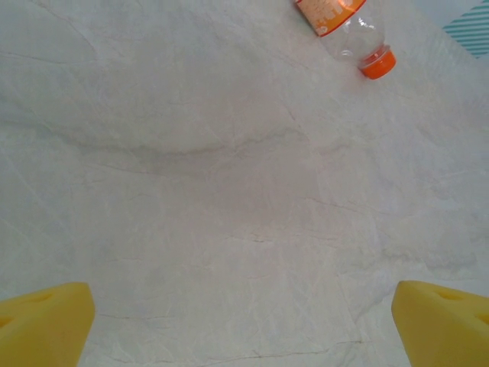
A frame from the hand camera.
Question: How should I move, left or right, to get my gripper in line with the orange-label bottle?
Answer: right

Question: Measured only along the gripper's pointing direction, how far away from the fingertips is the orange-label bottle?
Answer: 24.0 cm

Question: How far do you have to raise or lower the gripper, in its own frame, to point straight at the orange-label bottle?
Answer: up 9.2 cm

